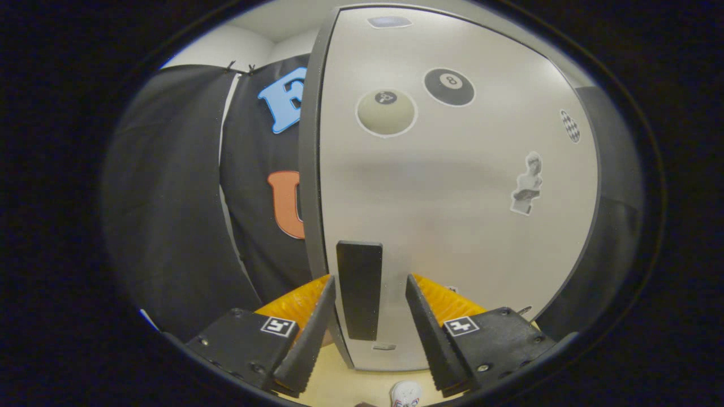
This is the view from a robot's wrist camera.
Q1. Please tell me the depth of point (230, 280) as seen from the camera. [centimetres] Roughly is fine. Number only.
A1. 67

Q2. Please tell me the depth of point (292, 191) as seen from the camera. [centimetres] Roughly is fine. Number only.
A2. 66

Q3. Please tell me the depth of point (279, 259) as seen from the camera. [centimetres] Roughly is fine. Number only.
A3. 73

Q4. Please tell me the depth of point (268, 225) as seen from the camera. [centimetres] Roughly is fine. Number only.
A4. 71

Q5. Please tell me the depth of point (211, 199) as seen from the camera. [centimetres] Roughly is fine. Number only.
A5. 61

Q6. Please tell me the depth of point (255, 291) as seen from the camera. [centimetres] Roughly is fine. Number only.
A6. 79

